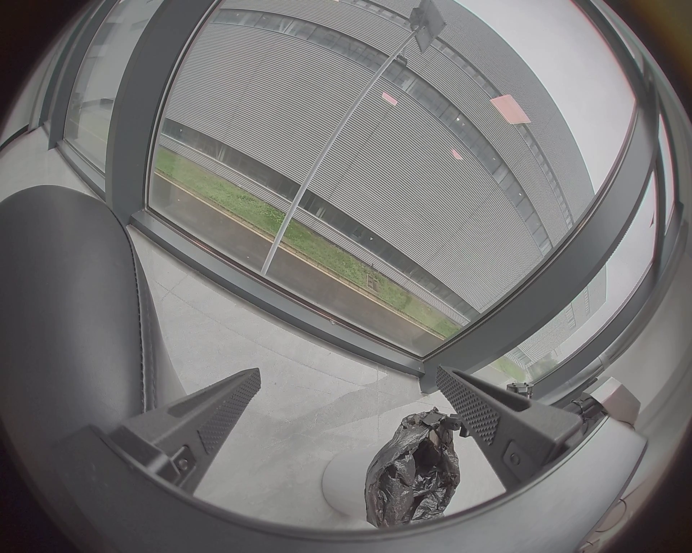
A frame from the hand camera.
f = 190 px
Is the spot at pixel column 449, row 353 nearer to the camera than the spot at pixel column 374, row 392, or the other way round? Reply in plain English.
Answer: The closer one is the spot at pixel column 374, row 392.
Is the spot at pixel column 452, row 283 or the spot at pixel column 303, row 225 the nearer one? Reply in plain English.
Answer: The spot at pixel column 303, row 225, by the look of it.
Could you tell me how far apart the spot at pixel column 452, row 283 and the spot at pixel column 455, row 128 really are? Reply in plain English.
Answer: Estimated: 46.9 cm.
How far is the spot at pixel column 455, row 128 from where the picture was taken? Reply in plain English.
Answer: I'd say 33.1 cm.
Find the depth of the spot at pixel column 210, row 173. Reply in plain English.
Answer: The camera is 42.5 cm from the spot at pixel column 210, row 173.
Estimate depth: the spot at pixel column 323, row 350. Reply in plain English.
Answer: I'd estimate 63.5 cm.
